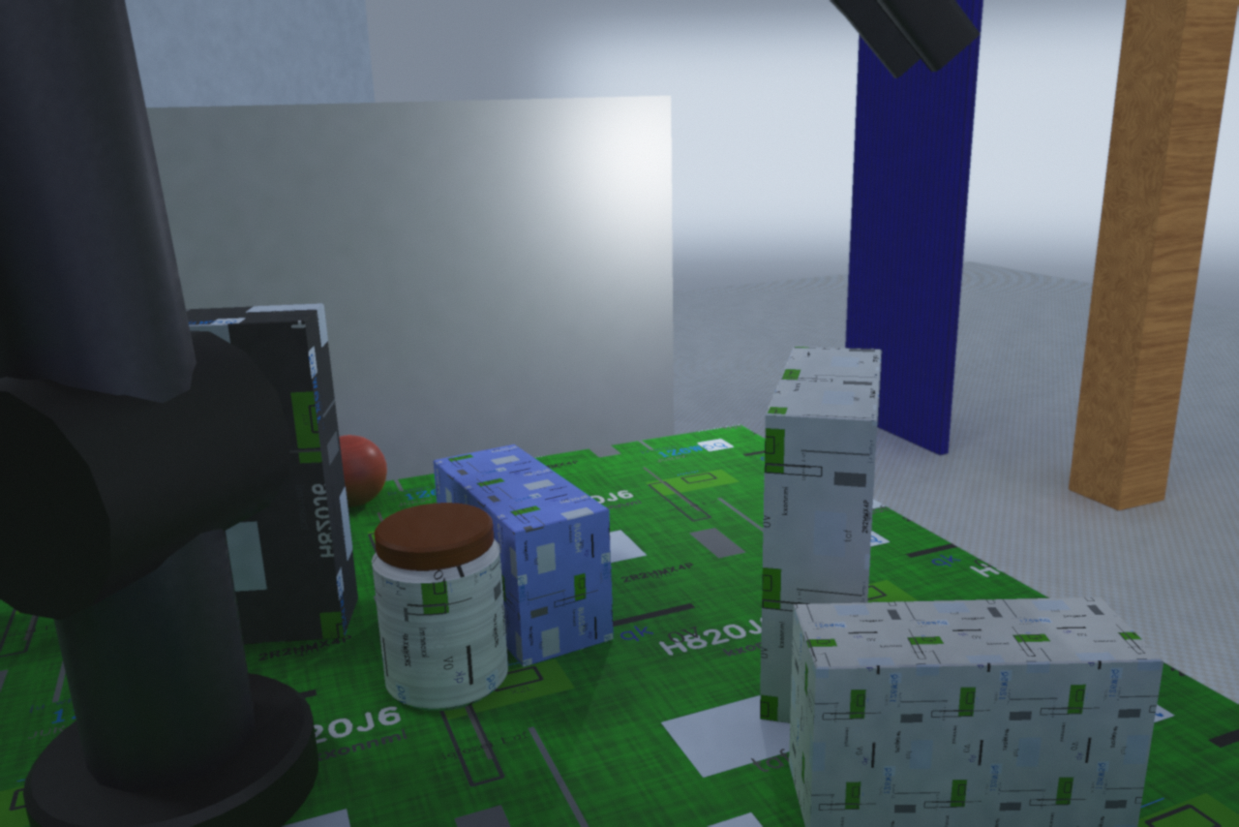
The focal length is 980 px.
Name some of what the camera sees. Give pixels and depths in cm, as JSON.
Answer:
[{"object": "box", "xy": [539, 549], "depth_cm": 62.1}]

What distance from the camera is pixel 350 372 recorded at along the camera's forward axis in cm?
113.1

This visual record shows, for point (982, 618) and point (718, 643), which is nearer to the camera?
point (982, 618)

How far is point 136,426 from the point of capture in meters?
0.422

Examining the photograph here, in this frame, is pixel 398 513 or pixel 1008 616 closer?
pixel 1008 616

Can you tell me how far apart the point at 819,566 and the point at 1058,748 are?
14.4 centimetres

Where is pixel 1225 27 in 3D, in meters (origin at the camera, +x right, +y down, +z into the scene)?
(1.376, -0.875, 2.214)

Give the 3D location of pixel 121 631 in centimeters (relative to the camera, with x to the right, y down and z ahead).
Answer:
(-23.0, 10.1, 45.1)

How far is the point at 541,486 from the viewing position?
68.0 centimetres

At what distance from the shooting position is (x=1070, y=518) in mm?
2480

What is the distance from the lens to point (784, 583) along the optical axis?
546 mm

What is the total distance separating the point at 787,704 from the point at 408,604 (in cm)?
22.8

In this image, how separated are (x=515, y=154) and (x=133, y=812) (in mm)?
842

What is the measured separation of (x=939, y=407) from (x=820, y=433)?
2541mm

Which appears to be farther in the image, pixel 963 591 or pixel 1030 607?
pixel 963 591

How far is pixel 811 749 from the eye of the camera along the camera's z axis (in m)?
0.466

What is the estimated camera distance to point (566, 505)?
0.647m

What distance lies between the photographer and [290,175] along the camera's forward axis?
1.050 m
